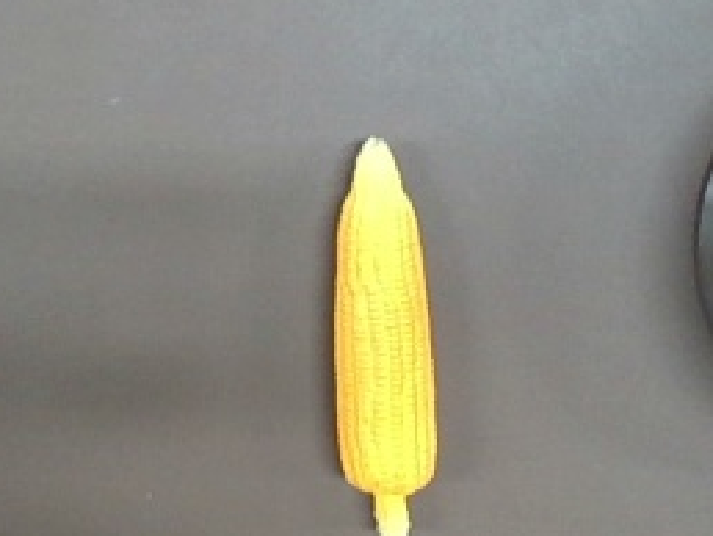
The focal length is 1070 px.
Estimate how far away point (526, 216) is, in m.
0.553
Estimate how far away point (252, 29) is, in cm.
54.0
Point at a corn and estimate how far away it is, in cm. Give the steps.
Position in the image: (385, 366)
Edges: (336, 342), (430, 337)
Span in the image = √((430 − 336)² + (342 − 337)²) = 94 px
True span ≈ 4.7 cm
Depth = focal length × true span / span in the image = 1070 × 4.7 / 94 = 53.5 cm
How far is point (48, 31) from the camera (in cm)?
54.5
